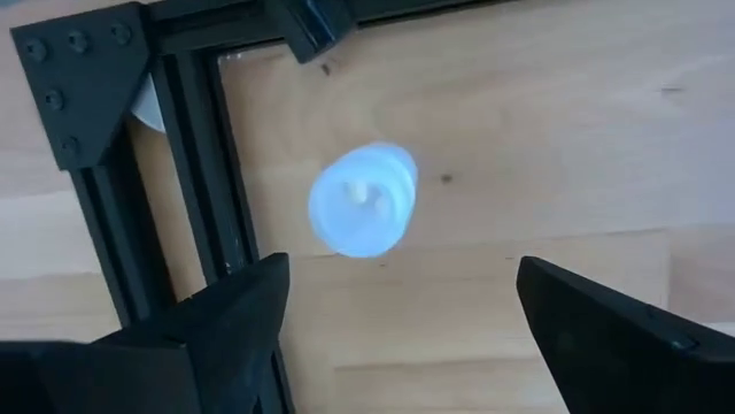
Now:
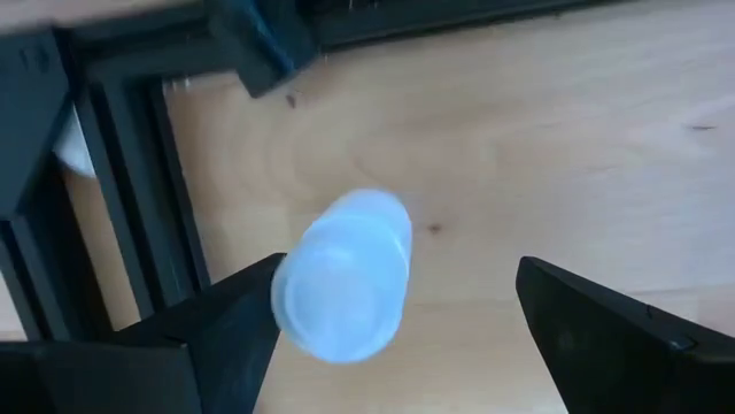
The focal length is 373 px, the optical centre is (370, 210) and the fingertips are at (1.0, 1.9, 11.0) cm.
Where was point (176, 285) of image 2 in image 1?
[229, 230]
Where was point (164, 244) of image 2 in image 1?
[220, 193]
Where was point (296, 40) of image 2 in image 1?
[337, 16]
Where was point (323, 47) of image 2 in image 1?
[358, 22]
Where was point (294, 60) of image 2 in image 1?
[334, 33]
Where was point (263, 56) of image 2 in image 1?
[310, 29]
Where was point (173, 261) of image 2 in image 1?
[227, 208]
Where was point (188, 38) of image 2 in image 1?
[247, 16]
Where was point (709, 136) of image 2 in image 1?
[678, 97]
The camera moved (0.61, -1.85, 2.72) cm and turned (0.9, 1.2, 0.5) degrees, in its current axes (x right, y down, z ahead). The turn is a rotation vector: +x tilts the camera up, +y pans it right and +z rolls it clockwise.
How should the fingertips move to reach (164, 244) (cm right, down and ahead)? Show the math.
In image 1: (220, 193)
Lens distortion: small
Without the rotation = (220, 193) rotated by (-0.9, -1.2, -0.5) degrees = (211, 200)
Shift in x = 211 − 164 = 47 px
Pixels from centre = 211 − 370 = -159 px
Depth = (focal length × move right − pixels from centre × move ahead) ÷ shift = (373 × 0.61 − (-159) × 2.72) ÷ 47 = (227.53 − (-432.48)) ÷ 47 = 660.01 ÷ 47 = 14.0 cm
Right of the camera = (x − centre x) × depth ÷ focal length = (164 − 370) × 14.0 ÷ 373 = -7.7 cm
Down from the camera = (y − centre y) × depth ÷ focal length = (244 − 210) × 14.0 ÷ 373 = 1.3 cm
Offset = (right, down, depth) − fingertips = (-7.7, 1.3, 14.0) − (1.0, 1.9, 11.0) = (-8.7, -0.6, 3.0) cm
Would closing now pinch that exact spot? no
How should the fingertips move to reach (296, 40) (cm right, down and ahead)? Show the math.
In image 1: (337, 16)
Lens distortion: small
Without the rotation = (337, 16) rotated by (-0.9, -1.2, -0.5) degrees = (328, 23)
Shift in x = 328 − 296 = 32 px
Pixels from centre = 328 − 370 = -42 px
Depth = (focal length × move right − pixels from centre × move ahead) ÷ shift = (373 × 0.61 − (-42) × 2.72) ÷ 32 = (227.53 − (-114.24)) ÷ 32 = 341.77 ÷ 32 = 10.7 cm
Right of the camera = (x − centre x) × depth ÷ focal length = (296 − 370) × 10.7 ÷ 373 = -2.1 cm
Down from the camera = (y − centre y) × depth ÷ focal length = (40 − 210) × 10.7 ÷ 373 = -4.9 cm
Offset = (right, down, depth) − fingertips = (-2.1, -4.9, 10.7) − (1.0, 1.9, 11.0) = (-3.1, -6.8, -0.3) cm
Would closing now pinch that exact spot? no
